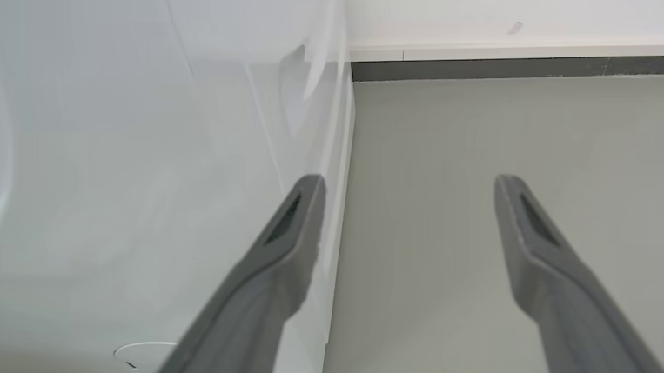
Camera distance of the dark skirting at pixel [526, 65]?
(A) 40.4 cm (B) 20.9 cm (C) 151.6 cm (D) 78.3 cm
D
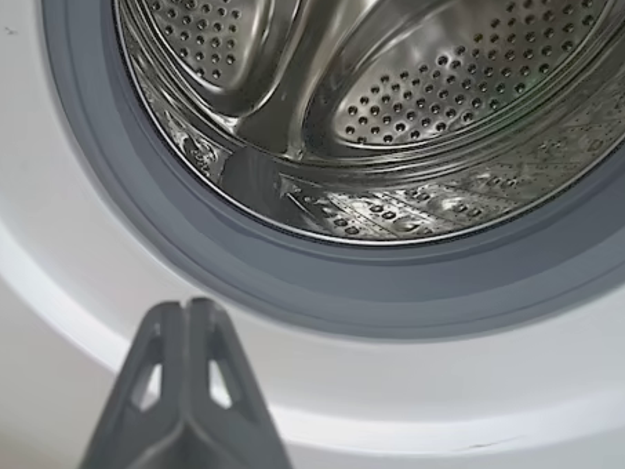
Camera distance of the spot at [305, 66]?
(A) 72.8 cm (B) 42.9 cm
A
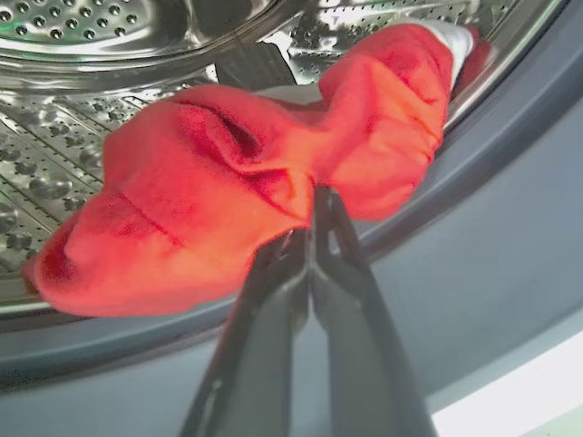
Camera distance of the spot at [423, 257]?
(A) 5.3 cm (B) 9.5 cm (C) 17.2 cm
C
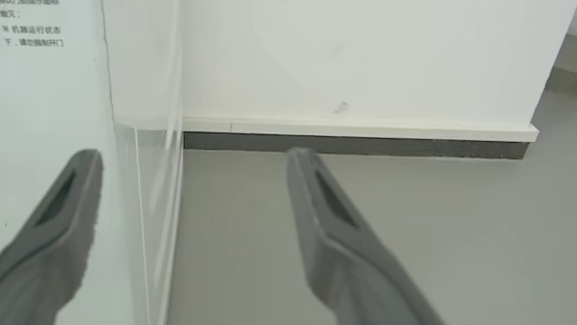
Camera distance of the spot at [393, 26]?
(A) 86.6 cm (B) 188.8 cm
A
